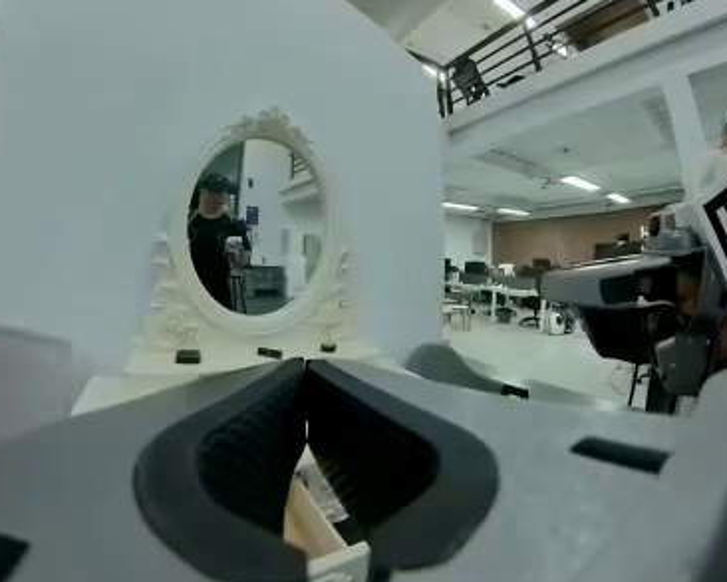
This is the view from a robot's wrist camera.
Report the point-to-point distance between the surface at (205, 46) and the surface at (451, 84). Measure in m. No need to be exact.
3.82 m
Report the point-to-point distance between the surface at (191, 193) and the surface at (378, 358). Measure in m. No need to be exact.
0.75 m
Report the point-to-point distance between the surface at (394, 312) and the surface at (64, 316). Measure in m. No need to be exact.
1.10 m
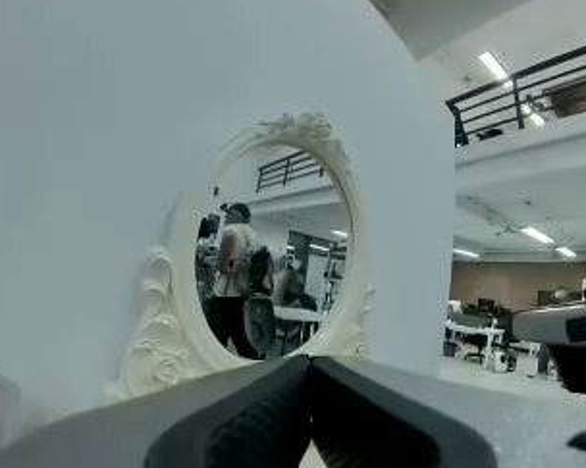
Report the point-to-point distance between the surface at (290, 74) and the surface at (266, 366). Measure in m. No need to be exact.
0.82 m
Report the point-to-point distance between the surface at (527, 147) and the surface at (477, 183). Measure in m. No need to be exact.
0.76 m
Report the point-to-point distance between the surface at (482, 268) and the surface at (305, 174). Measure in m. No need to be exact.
7.29 m
